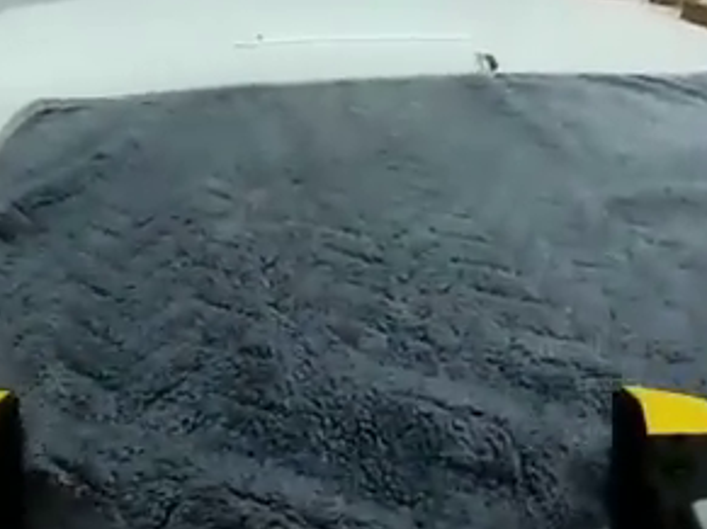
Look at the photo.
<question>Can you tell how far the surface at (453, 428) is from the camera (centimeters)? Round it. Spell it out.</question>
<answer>thirteen centimetres</answer>
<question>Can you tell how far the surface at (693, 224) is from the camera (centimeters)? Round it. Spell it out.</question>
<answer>twenty-two centimetres</answer>
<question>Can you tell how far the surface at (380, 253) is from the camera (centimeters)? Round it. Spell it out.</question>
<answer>nineteen centimetres</answer>
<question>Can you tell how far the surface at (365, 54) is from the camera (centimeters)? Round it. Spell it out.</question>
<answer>forty-three centimetres</answer>
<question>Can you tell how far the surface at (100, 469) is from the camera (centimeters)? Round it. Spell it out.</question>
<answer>eleven centimetres</answer>
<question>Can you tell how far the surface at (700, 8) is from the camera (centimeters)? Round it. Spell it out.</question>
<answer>one hundred one centimetres</answer>
